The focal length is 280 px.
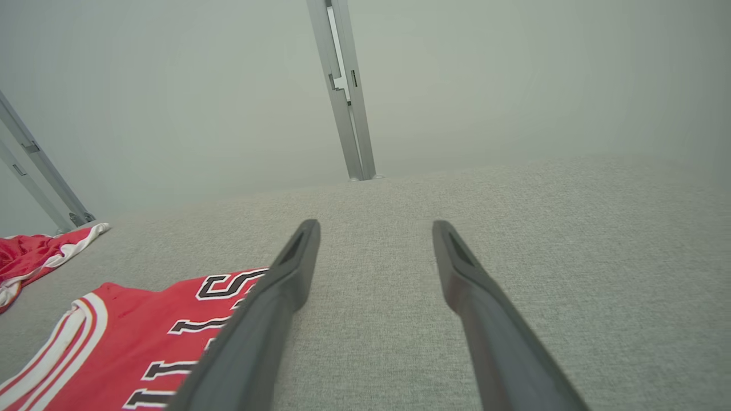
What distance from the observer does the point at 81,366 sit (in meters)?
0.20

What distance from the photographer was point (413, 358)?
0.19 metres

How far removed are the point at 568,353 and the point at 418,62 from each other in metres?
0.60

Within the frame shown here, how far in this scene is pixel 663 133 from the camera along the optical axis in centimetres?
62.5

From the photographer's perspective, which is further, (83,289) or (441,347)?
(83,289)

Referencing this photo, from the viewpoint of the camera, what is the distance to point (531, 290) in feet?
0.71

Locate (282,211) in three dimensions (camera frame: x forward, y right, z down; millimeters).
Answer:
(397, -116, 11)

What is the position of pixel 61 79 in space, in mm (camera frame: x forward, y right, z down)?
(714, -822, -338)

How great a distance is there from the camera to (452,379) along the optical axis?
17.4 centimetres

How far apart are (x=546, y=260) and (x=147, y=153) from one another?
999mm

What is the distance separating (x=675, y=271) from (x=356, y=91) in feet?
2.02

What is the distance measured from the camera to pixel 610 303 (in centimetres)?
19.4

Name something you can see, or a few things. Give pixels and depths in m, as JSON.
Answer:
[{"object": "jersey", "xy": [113, 337], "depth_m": 0.217}]

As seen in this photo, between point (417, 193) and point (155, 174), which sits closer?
point (417, 193)

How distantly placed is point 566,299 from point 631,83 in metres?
0.67

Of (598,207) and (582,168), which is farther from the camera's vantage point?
(582,168)

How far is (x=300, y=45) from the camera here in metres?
0.62

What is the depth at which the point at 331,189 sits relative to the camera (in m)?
0.44
